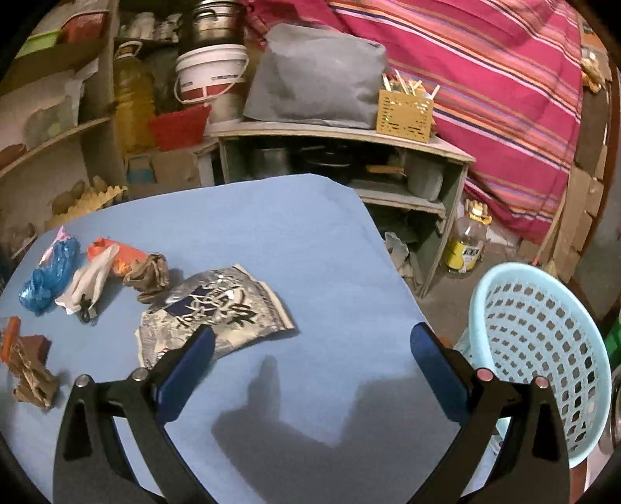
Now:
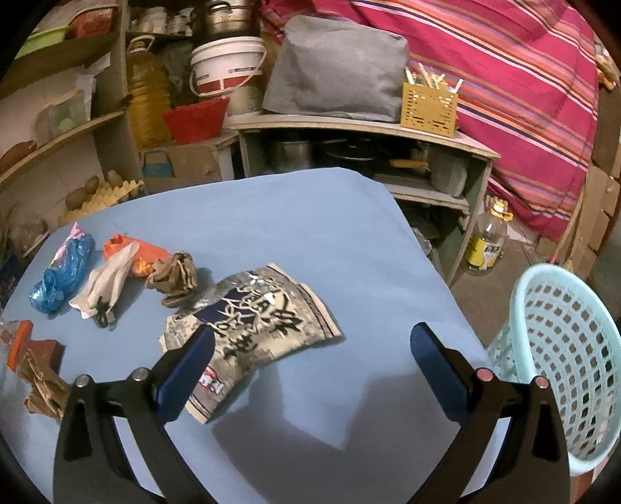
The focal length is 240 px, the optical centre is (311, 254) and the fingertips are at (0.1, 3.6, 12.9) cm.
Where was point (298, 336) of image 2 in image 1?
[253, 328]
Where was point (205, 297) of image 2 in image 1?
[175, 294]
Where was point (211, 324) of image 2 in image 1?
[179, 317]
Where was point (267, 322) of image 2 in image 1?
[224, 314]
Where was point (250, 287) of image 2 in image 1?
[214, 284]
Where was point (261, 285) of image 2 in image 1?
[226, 284]
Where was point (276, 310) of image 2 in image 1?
[234, 304]
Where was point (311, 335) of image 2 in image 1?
[264, 327]
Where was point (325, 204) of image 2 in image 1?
[293, 210]
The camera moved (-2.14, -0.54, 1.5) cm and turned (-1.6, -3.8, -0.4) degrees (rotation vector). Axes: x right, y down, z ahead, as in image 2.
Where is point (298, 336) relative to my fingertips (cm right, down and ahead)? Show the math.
In image 1: (253, 328)
Lens distortion: too large to triangulate
Estimated depth: about 14.4 cm
Right of the camera: about -0.8 cm
Down from the camera: about 5.2 cm
Offset = (right, down, depth) - fingertips = (-0.8, 5.2, 14.4) - (0.1, 3.6, 12.9) = (-0.9, 1.6, 1.5) cm
Would the fingertips close on that exact spot? no
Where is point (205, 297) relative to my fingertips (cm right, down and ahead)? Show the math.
In image 1: (175, 294)
Lens distortion: too large to triangulate
Estimated depth: about 16.8 cm
Right of the camera: about -8.1 cm
Down from the camera: about 3.3 cm
Offset = (right, down, depth) - fingertips = (-8.1, 3.3, 16.8) - (0.1, 3.6, 12.9) = (-8.2, -0.3, 3.9) cm
Would the fingertips close on that exact spot? no
